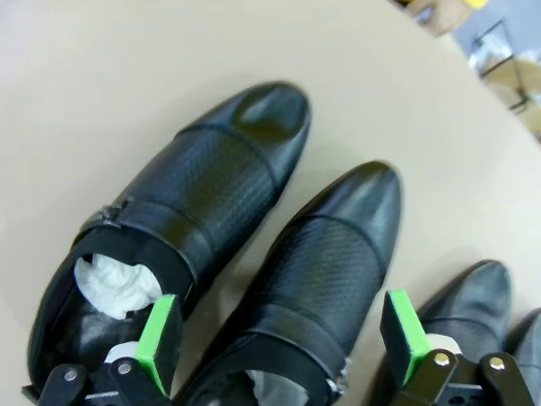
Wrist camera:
Q: Estimate depth: point column 499, row 163.
(A) 32.6 centimetres
(B) 60.7 centimetres
A: (A)
Q: Estimate depth: point column 119, row 308.
(A) 18.6 centimetres
(B) 30.3 centimetres
(C) 49.2 centimetres
A: (A)
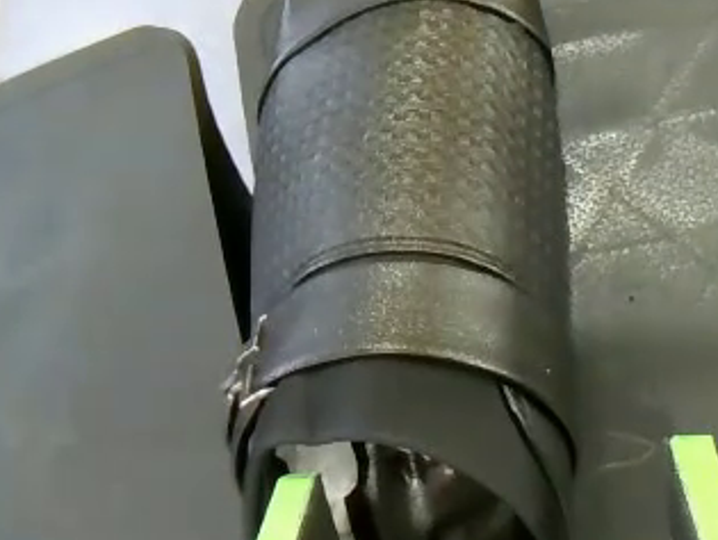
Q: Estimate depth: point column 646, row 395.
(A) 14.4 centimetres
(B) 22.7 centimetres
(C) 9.1 centimetres
A: (B)
Q: Estimate depth: point column 413, row 124.
(A) 37.0 centimetres
(B) 18.0 centimetres
A: (B)
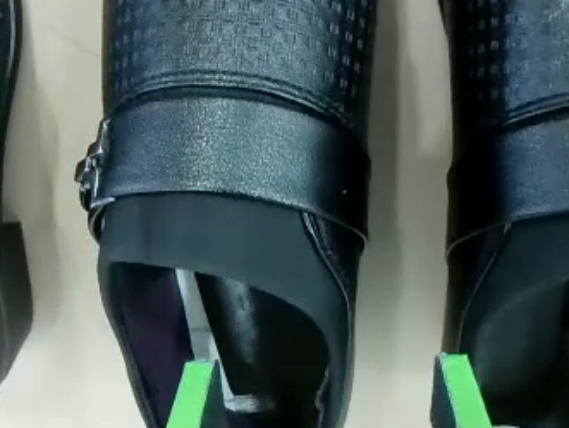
Q: Estimate depth: point column 169, row 66.
(A) 110.2 centimetres
(B) 28.5 centimetres
(C) 14.5 centimetres
(D) 56.0 centimetres
A: (C)
Q: Estimate depth: point column 0, row 188.
(A) 5.6 centimetres
(B) 23.3 centimetres
(C) 2.8 centimetres
(D) 11.5 centimetres
A: (B)
